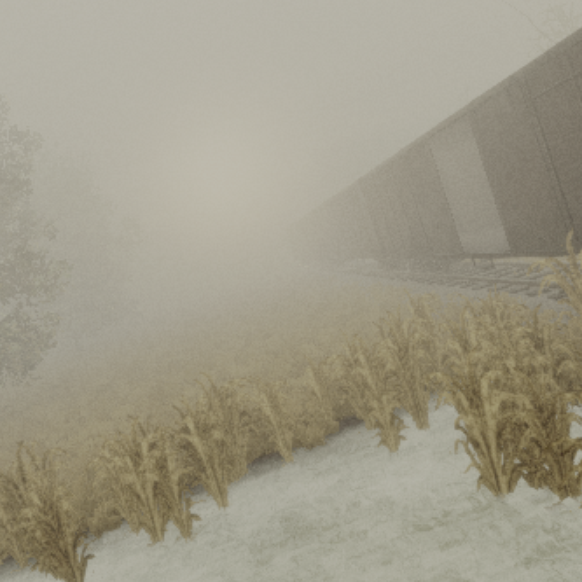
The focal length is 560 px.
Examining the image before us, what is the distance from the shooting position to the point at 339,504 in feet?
28.0

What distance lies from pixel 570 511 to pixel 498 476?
0.78m

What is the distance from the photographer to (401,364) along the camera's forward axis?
977cm

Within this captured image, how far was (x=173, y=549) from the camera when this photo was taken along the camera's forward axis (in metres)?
8.41

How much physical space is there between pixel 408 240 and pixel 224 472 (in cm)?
1399

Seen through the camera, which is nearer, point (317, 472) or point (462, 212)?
point (317, 472)

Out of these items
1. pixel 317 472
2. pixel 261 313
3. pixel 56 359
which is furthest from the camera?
pixel 56 359

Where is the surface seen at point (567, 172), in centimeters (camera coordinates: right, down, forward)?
(495, -219, 1062)

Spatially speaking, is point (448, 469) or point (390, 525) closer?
point (390, 525)

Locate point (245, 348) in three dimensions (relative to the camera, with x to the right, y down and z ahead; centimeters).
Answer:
(-189, 223, 2225)

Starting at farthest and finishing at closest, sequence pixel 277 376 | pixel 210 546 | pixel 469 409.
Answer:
pixel 277 376
pixel 210 546
pixel 469 409

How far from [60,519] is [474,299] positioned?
12.5m

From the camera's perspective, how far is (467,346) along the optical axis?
913 centimetres

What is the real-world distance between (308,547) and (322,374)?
354 centimetres

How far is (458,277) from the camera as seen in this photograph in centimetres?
1966

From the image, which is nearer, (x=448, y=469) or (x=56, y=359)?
(x=448, y=469)

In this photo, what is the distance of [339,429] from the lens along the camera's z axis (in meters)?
11.1

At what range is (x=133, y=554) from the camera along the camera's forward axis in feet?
28.0

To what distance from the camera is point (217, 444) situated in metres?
9.75

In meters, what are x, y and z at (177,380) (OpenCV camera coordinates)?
(-3.84, 2.92, 18.51)

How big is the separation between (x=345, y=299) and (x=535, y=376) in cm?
1785

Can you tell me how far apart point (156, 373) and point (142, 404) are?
476 centimetres
